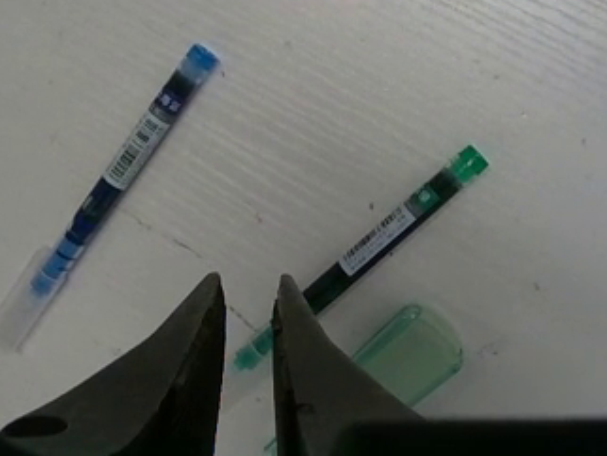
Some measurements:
From the viewpoint of this photo, pixel (x=149, y=72) is 257 millimeters away.
From the lens, pixel (x=298, y=115) is about 252 millimeters away.
From where the picture was taken, pixel (x=355, y=317) is about 264 millimeters away.
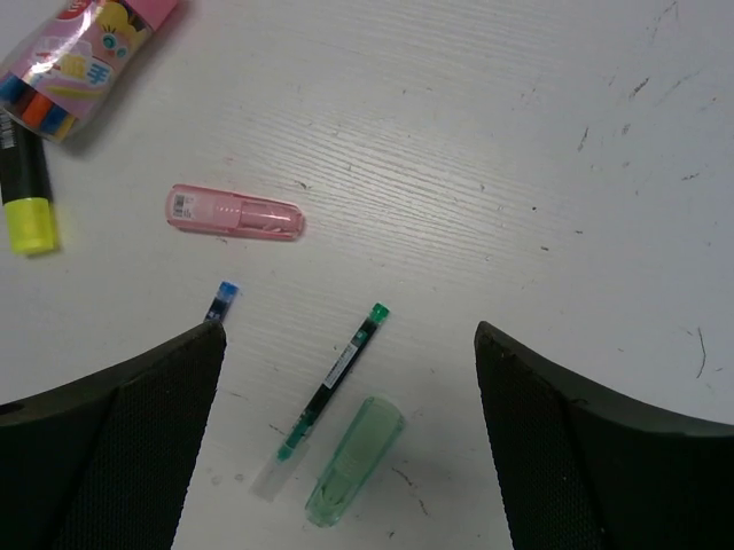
From the viewpoint of this photo, pixel (x=396, y=248) is 276 millimeters away.
From the lens, pixel (x=282, y=414) is about 281 millimeters away.
From where the picture was taken, pixel (x=594, y=329) is about 264 millimeters away.
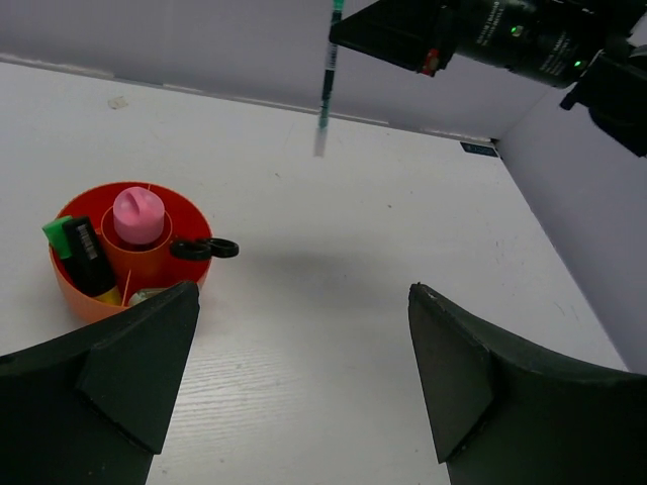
From the viewpoint of this photo, pixel (x=524, y=154) is 965 millimeters away.
From the lens, pixel (x=133, y=279) is about 380 millimeters away.
From where the picture was taken, pixel (x=345, y=405) is about 474 millimeters away.
